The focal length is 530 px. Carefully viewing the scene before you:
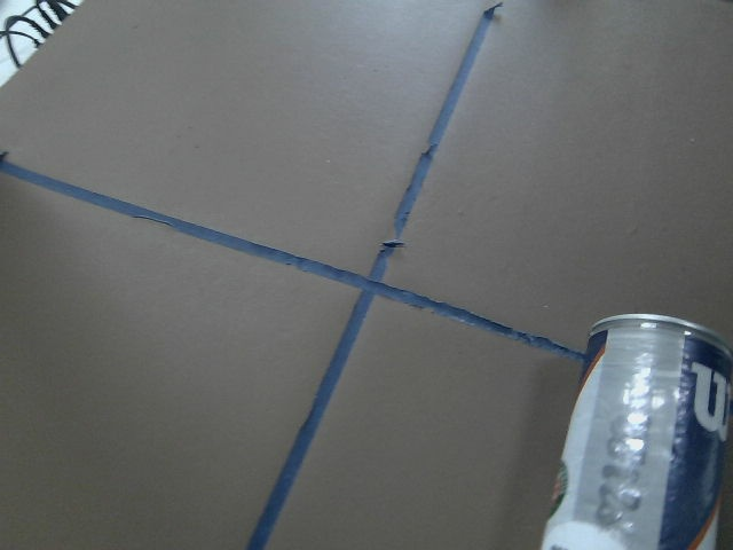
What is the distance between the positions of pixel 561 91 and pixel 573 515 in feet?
1.123

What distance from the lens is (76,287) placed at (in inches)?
15.41

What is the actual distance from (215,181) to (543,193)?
257 mm

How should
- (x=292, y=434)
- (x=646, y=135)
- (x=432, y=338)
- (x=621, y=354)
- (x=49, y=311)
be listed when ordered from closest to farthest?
1. (x=621, y=354)
2. (x=292, y=434)
3. (x=432, y=338)
4. (x=49, y=311)
5. (x=646, y=135)

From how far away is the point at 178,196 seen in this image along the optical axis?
42.4 centimetres

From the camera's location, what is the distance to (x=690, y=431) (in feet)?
0.829

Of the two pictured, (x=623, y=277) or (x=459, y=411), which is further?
(x=623, y=277)

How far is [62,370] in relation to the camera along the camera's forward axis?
0.362 metres

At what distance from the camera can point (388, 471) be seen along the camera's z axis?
12.68 inches

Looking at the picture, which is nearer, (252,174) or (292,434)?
(292,434)

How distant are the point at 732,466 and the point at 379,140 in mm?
329

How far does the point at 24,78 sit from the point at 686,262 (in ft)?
1.921

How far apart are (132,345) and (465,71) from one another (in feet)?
1.158

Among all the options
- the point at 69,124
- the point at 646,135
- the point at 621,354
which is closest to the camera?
the point at 621,354

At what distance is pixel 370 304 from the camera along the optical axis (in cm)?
37.3

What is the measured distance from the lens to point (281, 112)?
0.459 meters

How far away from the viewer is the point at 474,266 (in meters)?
0.382

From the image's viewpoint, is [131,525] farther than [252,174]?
No

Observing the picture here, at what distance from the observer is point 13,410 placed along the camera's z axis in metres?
0.351

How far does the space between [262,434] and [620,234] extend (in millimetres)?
286

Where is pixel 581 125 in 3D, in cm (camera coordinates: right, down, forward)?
(17.5, -12.5, 43.5)

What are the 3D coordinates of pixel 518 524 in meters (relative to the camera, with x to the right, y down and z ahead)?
(0.087, 0.142, 0.306)

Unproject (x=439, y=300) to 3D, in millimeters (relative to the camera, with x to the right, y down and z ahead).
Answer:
(50, 16, 371)
